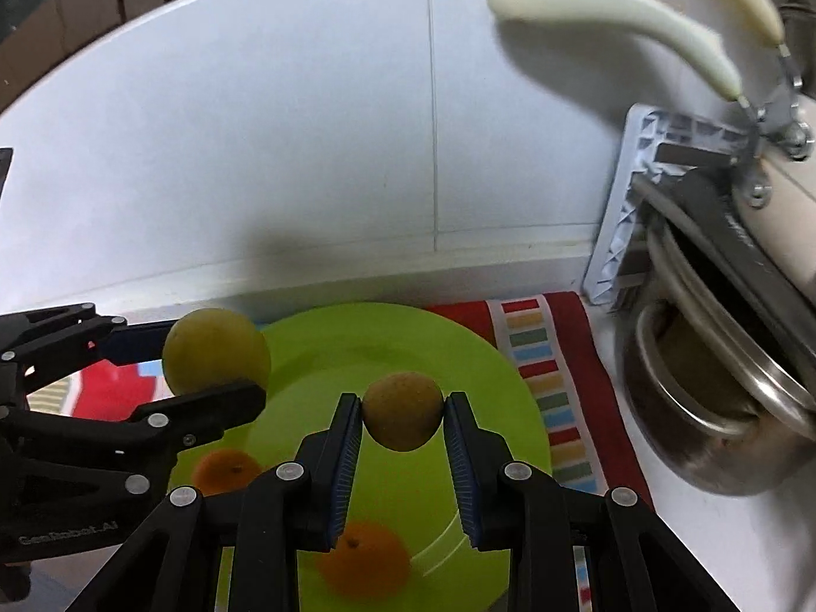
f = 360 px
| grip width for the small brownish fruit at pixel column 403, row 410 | 0.025 m. |
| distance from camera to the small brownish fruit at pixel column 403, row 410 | 0.104 m. |
